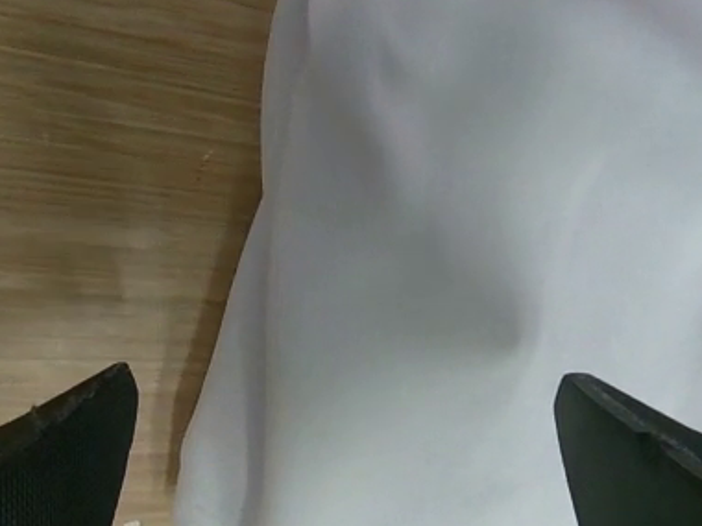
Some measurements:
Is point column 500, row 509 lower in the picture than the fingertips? yes
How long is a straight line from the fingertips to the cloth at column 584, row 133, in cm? 7.0 cm
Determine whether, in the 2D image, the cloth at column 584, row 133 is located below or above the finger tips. above
